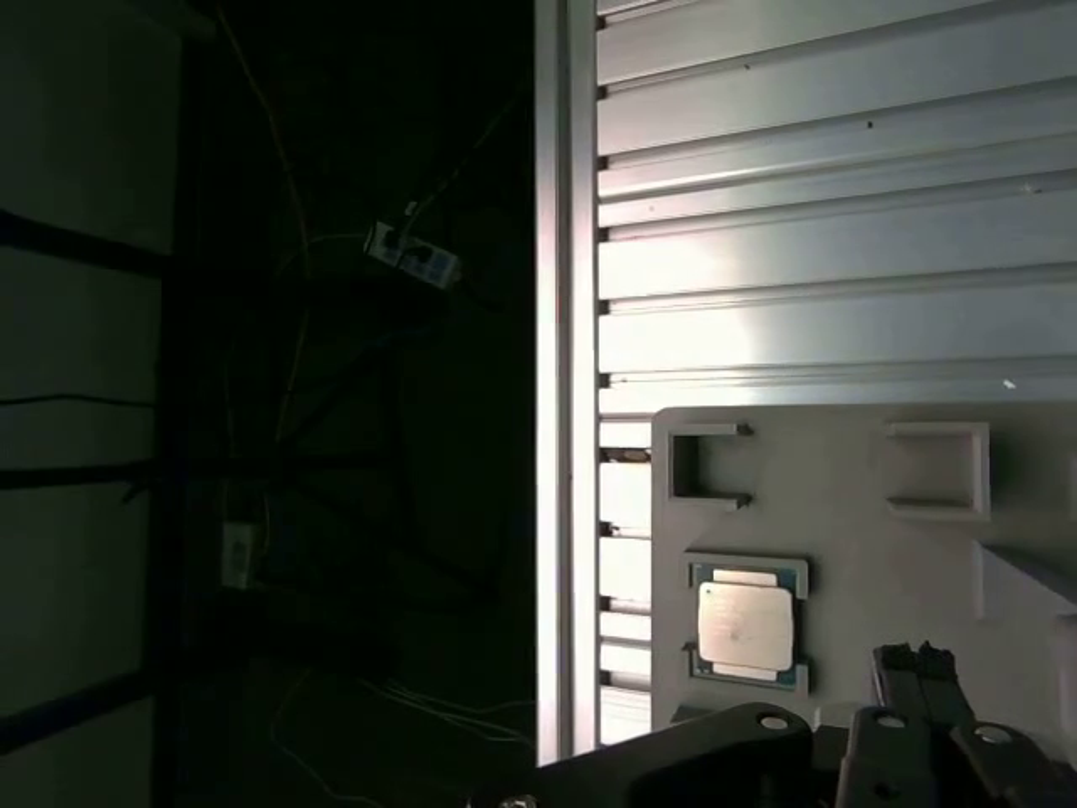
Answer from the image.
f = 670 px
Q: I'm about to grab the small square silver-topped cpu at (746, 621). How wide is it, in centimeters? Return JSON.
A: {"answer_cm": 4.4}
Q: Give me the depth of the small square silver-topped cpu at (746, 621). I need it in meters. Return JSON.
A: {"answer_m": 0.313}
